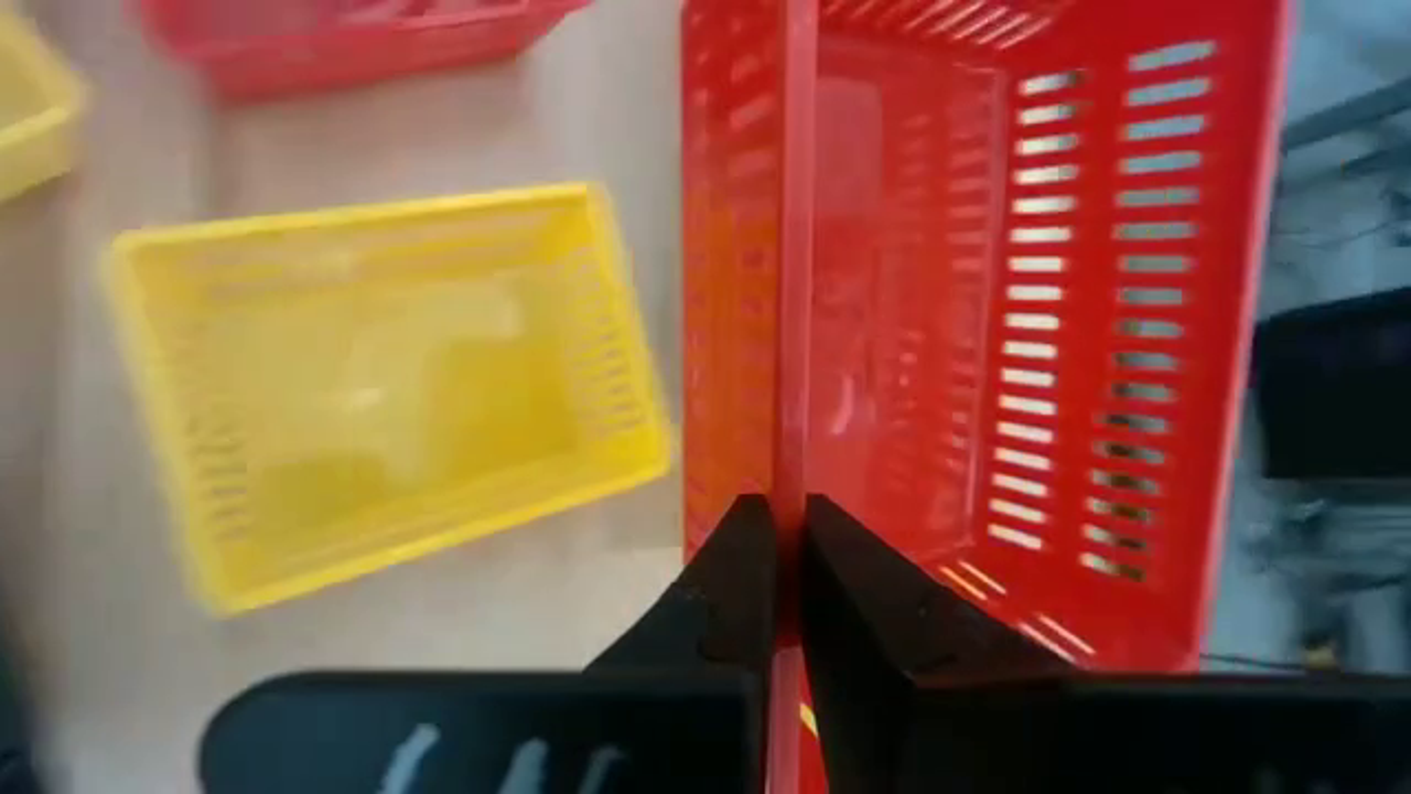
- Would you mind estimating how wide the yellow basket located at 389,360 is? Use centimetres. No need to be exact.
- About 15 centimetres, judging by the image.
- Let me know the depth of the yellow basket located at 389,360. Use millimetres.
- 275 millimetres or so.
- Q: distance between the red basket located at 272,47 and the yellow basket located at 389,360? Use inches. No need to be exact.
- approx 4 inches
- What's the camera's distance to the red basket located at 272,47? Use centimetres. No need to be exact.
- Depth: 22 centimetres.
